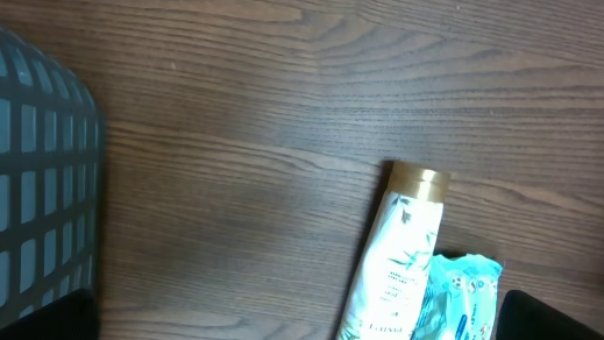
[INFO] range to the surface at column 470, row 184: 35.7cm
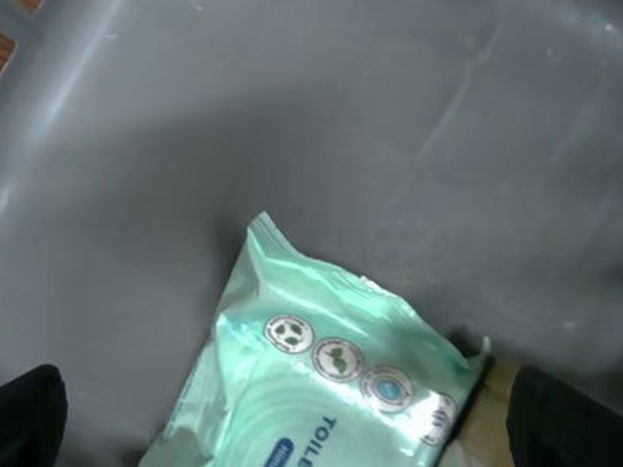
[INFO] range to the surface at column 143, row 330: 15.8cm
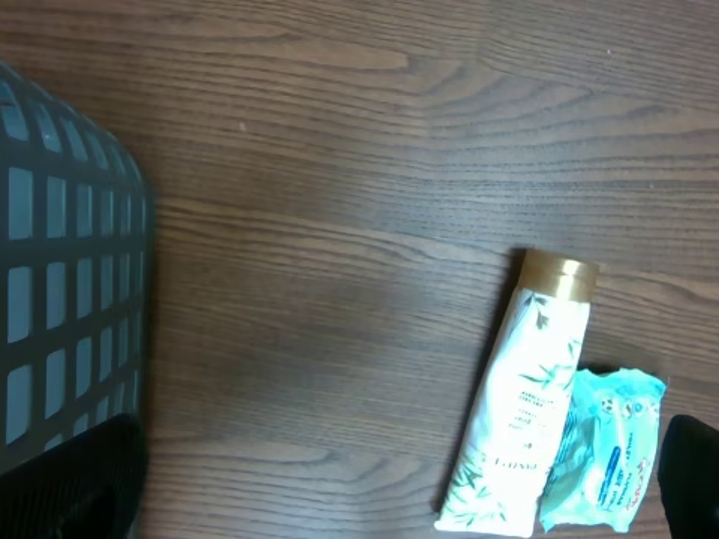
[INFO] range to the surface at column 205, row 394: 35.0cm
